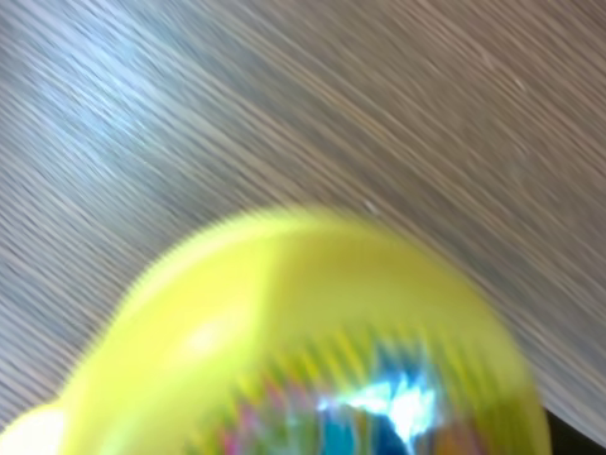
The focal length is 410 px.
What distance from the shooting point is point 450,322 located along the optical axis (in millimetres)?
140

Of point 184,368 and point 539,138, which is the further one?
point 539,138

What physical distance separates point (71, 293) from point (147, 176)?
0.144ft

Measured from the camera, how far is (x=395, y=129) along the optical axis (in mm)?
142

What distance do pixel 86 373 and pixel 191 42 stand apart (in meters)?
0.111

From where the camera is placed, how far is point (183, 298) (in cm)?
13.0

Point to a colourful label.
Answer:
(337, 415)

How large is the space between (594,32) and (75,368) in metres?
0.216

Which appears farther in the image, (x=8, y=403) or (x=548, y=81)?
(x=548, y=81)

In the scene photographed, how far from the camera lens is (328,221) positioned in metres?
0.138

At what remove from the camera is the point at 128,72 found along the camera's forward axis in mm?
133

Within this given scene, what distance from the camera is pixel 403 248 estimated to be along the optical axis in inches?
5.53

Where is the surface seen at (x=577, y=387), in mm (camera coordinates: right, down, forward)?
(99, 58, 146)

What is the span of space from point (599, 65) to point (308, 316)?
14.2 cm

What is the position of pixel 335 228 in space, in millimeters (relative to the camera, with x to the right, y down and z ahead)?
(11, 0, 138)

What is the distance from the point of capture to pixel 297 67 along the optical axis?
139 millimetres

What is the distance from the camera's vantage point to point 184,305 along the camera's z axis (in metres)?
0.130
